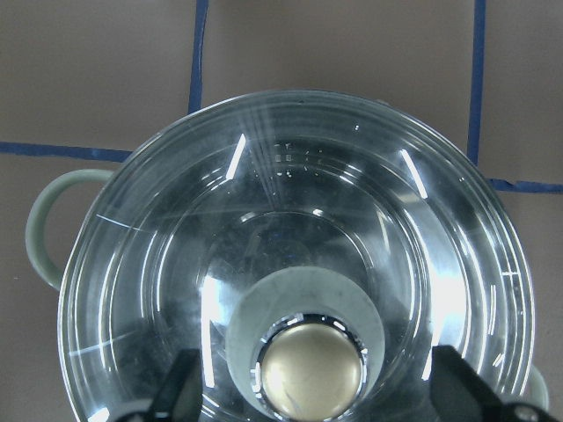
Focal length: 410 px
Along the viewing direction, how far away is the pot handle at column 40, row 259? About 21.7 cm
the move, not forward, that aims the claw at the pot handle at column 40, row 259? Left by 14.1 cm, up by 2.5 cm
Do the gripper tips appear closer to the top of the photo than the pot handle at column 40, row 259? No
